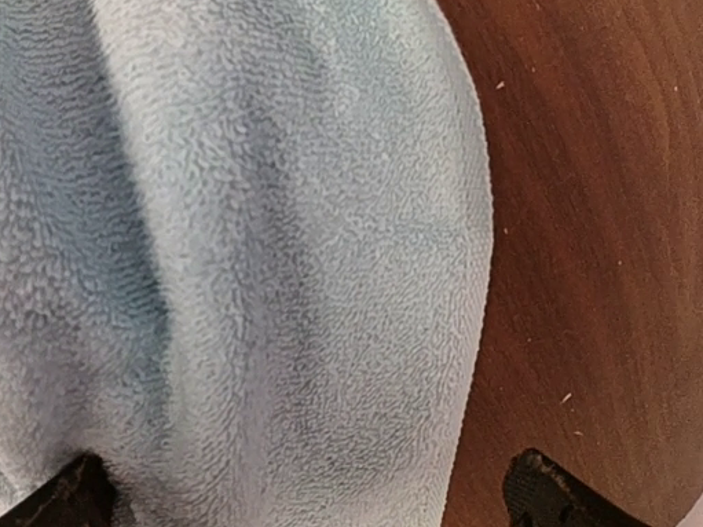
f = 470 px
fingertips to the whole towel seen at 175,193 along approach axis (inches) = 0.8
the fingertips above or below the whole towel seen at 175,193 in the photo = below
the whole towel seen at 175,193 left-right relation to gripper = left
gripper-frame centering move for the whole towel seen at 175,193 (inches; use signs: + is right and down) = (-1.0, -2.4)
